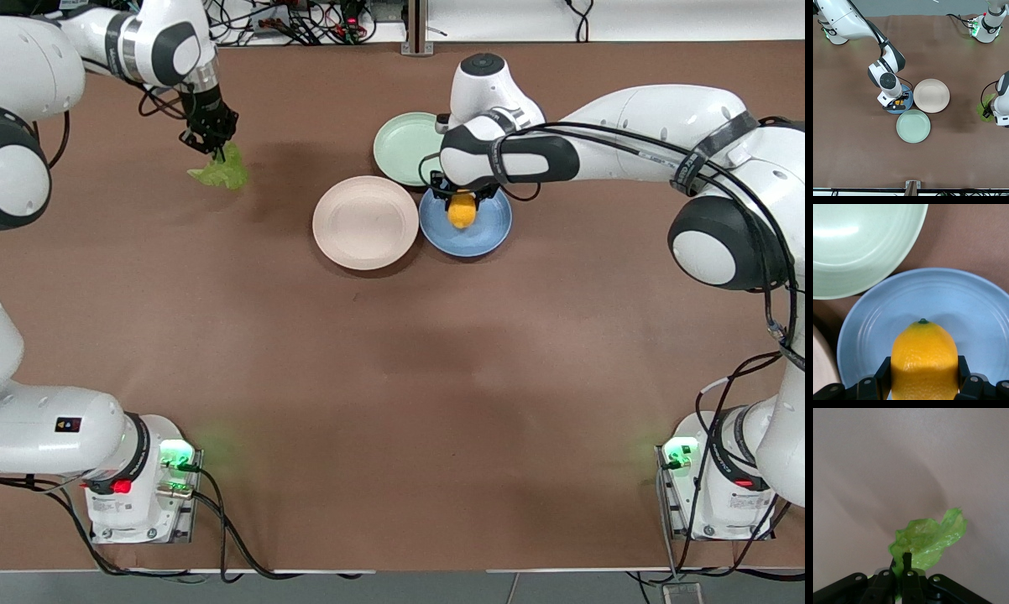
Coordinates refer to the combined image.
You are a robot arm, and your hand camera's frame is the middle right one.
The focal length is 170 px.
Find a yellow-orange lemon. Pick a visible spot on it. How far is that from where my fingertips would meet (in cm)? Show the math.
Where the fingertips would meet: at (925, 363), depth ~ 16.4 cm
Yellow-orange lemon: at (924, 362), depth ~ 12.1 cm
Forward = object depth - fingertip depth = 12.1 - 16.4 = -4.3 cm
Right of the fingertips ~ 0.2 cm
Down from the fingertips ~ -1.6 cm
Total distance = sqrt(forward**2 + right**2 + down**2) = sqrt((-4.3)**2 + 0.2**2 + (-1.6)**2) = 4.6 cm
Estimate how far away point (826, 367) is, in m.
0.172
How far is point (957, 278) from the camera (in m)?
0.157
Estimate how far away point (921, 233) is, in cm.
16.1
